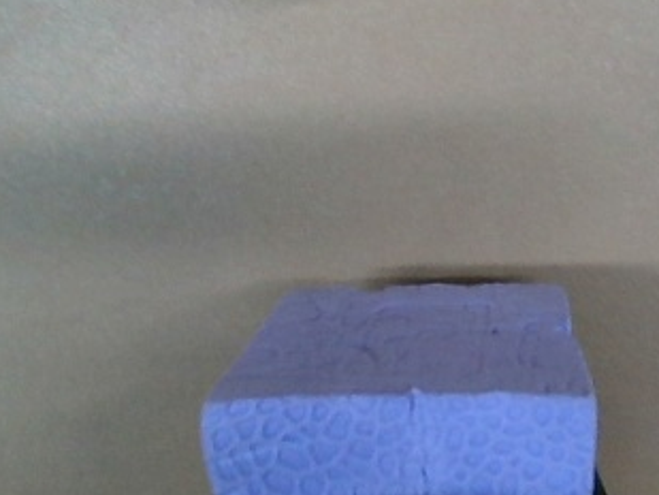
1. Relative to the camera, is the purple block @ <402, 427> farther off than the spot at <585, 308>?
no
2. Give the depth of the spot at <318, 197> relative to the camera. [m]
0.202 meters
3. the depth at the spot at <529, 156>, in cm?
18.7 centimeters
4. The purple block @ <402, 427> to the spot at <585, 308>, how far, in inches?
3.4 inches
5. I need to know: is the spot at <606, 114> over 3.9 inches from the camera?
yes
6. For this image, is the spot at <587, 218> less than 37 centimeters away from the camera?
yes
